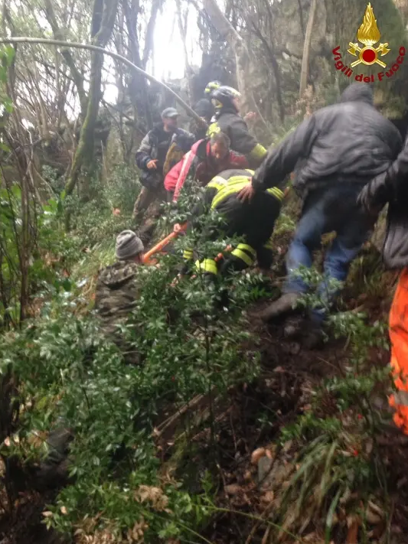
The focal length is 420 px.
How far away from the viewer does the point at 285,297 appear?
119 inches

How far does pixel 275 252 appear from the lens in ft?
14.5

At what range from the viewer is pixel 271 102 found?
785 cm

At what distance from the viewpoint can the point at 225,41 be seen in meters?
11.3

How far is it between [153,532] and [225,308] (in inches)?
46.5

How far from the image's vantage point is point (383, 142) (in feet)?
8.91

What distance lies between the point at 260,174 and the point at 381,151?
2.84 feet

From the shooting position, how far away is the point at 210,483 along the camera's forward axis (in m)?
2.24

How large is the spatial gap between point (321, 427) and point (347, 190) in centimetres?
151

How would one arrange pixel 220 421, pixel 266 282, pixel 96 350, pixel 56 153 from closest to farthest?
1. pixel 96 350
2. pixel 220 421
3. pixel 266 282
4. pixel 56 153

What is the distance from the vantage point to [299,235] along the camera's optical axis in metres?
3.14

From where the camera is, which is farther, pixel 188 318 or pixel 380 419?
pixel 188 318

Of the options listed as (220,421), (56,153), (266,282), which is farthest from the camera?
(56,153)

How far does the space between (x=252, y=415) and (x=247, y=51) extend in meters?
7.85

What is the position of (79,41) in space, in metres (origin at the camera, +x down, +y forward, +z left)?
(-5.99, 10.98, 3.23)

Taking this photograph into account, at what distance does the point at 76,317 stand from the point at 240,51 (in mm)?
8306

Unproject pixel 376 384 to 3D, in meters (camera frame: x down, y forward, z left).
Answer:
(0.59, 2.19, -0.91)

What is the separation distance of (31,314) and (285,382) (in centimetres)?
189

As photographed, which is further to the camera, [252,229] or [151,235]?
[151,235]

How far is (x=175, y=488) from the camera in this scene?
6.77ft

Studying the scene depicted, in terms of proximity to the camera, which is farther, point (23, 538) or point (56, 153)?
point (56, 153)

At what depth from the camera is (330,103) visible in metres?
5.06

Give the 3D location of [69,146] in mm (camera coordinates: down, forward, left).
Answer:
(-3266, 10926, 3507)
